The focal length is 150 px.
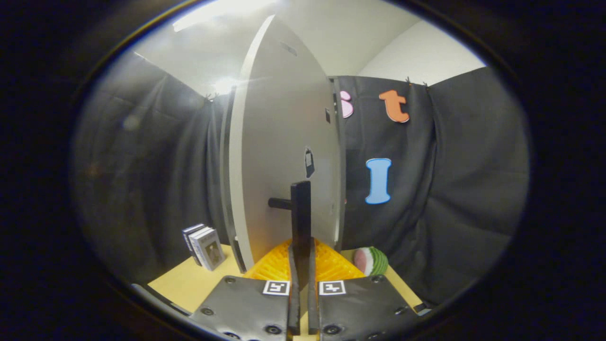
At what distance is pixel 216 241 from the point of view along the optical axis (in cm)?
61.7

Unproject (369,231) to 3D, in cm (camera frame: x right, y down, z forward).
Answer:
(38.7, 39.7, 86.4)

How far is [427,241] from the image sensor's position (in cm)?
71.5

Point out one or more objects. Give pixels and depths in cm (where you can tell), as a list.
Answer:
- wooden tabletop (189, 284)
- watermelon-slice toy (371, 261): 53.8 cm
- shoe cabinet door (279, 142)

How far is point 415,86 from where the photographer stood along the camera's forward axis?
0.694 m

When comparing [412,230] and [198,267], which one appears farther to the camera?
[412,230]

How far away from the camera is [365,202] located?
0.849 metres

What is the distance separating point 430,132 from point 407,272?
1182 mm

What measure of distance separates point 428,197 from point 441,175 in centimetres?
18.2

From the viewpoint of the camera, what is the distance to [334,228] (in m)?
0.402

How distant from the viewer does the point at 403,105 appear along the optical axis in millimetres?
752

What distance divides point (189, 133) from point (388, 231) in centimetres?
148.7

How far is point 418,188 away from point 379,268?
588mm

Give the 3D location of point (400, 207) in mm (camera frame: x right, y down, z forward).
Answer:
(565, 216, 806)

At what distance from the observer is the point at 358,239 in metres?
0.882

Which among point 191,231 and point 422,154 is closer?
point 191,231

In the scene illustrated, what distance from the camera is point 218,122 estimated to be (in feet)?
3.010
